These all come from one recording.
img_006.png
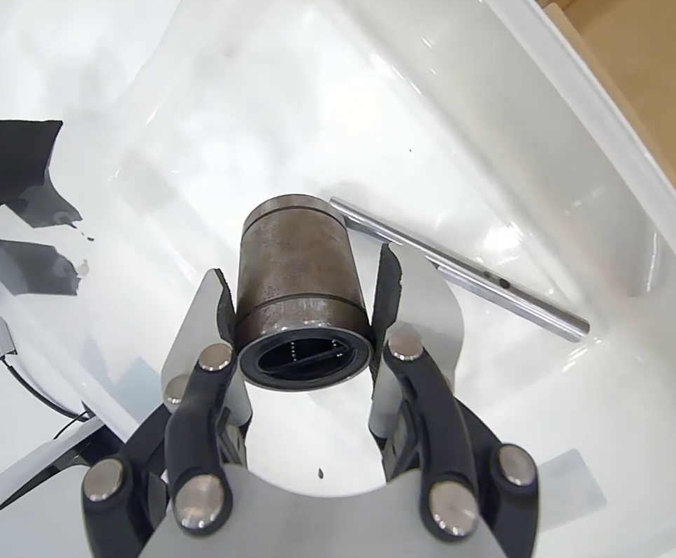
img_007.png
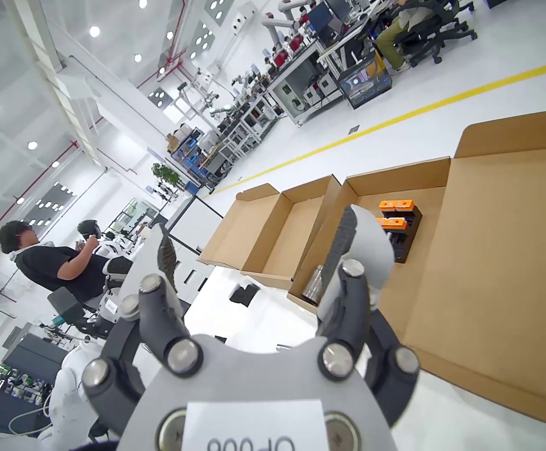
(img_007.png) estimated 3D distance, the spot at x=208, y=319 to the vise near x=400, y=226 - 62.9 centimeters.
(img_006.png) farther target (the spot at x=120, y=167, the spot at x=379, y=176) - The spot at x=120, y=167.
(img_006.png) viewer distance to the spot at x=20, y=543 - 29.4 centimeters.
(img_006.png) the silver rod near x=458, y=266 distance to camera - 17.6 centimeters.
